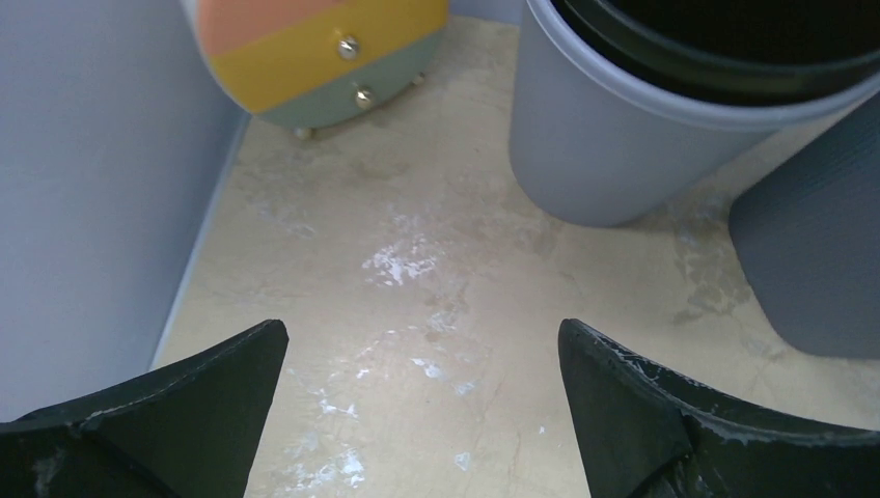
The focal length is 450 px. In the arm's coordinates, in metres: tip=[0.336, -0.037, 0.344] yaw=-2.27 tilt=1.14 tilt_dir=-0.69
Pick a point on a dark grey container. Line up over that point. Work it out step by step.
Dark grey container: at (819, 259)
Where the gripper would land: (439, 369)
Offset right in the image ~ 0.330 m
Offset up in the image ~ 0.087 m
Image right, in the arm's axes = (cos(yaw), sin(yaw)) = (cos(-2.27), sin(-2.27)) = (-0.644, -0.765)
Image up, in the arm's axes = (-sin(yaw), cos(yaw)) = (0.765, -0.644)
Move = offset right * image right + offset up * image up = 0.330 * (-0.644, -0.765) + 0.087 * (0.765, -0.644) = (-0.146, -0.308) m
Target = tip + move = (0.336, -0.037) + (-0.146, -0.308) = (0.190, -0.345) m
Distance to move = sqrt((-0.146)**2 + (-0.308)**2) = 0.341 m
Lined up already (within 0.02 m)? 0.341 >= 0.02, so no
